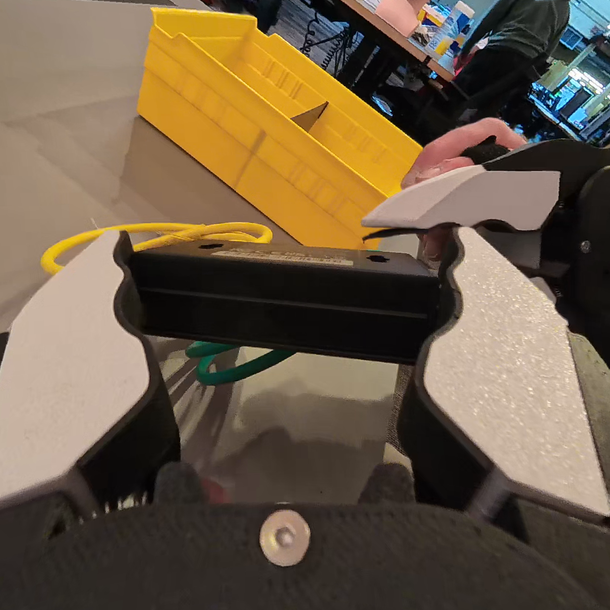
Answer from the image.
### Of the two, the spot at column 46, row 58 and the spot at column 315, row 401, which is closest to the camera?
The spot at column 315, row 401.

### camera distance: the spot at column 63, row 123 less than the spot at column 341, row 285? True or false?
False.

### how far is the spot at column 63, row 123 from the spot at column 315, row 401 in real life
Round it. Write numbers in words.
Thirty-two centimetres.

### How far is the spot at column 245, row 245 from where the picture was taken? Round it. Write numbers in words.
Thirteen centimetres.

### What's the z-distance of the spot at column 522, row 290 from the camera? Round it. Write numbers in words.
Ten centimetres.

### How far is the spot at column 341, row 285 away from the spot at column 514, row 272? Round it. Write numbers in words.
Four centimetres.

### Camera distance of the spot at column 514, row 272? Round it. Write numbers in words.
Ten centimetres.

